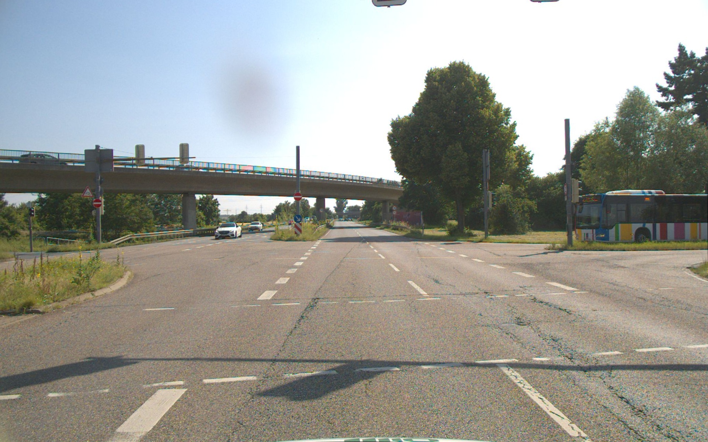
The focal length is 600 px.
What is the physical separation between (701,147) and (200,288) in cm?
4432

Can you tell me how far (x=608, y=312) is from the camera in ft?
32.4

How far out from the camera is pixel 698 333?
26.3ft

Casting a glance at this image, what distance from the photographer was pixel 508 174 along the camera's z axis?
49.7 meters

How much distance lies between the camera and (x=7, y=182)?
53293 millimetres

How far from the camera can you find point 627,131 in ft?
149

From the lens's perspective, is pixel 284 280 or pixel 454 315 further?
pixel 284 280

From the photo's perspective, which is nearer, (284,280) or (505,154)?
(284,280)

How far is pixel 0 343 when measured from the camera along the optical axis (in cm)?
742

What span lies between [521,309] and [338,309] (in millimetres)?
3153

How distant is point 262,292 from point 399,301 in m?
3.04

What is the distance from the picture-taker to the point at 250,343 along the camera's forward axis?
7.35 m

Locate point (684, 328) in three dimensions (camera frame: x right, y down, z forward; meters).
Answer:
(4.61, 1.50, 8.45)

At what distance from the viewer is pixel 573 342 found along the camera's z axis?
753 centimetres

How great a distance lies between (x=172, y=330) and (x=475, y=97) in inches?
1841

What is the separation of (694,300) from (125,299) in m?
10.7

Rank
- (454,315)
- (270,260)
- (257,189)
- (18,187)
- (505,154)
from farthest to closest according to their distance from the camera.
(257,189)
(18,187)
(505,154)
(270,260)
(454,315)

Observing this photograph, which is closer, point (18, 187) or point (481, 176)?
point (481, 176)

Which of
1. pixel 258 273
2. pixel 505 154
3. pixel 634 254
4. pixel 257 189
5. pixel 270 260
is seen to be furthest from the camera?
pixel 257 189

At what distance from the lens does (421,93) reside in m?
53.5

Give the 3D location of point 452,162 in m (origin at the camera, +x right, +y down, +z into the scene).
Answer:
(7.63, -4.32, 49.17)

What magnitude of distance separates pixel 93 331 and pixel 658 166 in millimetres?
45879

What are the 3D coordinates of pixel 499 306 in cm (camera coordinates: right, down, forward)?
(250, 151, 1064)
